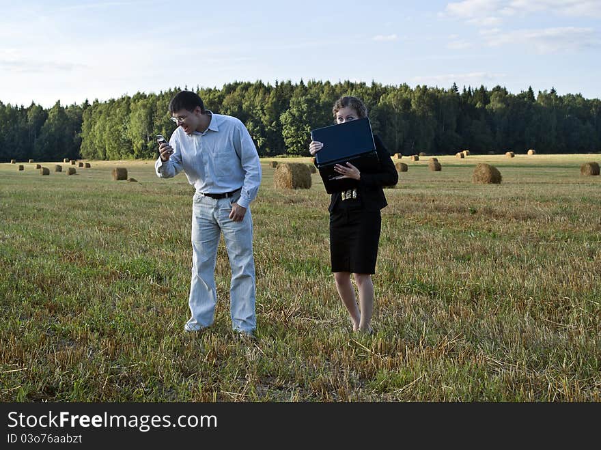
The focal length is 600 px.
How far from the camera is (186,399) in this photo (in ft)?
12.2

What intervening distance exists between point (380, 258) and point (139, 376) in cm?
459

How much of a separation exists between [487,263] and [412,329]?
302 centimetres

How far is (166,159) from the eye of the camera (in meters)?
5.02

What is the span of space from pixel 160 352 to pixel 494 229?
26.4 ft

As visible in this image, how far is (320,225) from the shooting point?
38.0ft

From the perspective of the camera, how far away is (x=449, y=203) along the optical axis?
1536 cm

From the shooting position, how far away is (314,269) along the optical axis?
752 cm

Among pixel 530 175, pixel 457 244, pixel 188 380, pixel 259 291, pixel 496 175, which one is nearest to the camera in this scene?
pixel 188 380

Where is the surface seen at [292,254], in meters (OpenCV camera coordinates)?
(-0.11, 0.41, 8.35)

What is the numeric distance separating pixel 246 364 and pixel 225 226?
1.27 m

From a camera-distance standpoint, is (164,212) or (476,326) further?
(164,212)

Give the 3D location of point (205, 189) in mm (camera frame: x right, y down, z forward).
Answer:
(-808, -303, 5129)

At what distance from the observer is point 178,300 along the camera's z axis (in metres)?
5.99

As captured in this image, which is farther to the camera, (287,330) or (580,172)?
(580,172)

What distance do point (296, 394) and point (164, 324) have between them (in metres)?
1.78

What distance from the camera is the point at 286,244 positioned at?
9195mm

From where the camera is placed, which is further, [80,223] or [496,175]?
[496,175]

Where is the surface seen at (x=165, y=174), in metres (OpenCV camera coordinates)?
(-1.15, -0.43, 5.14)

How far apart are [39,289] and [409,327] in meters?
3.84

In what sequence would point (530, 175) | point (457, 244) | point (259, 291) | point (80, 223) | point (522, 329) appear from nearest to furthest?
point (522, 329) → point (259, 291) → point (457, 244) → point (80, 223) → point (530, 175)

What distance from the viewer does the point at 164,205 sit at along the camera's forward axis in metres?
15.7

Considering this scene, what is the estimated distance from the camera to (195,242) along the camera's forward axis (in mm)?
5258
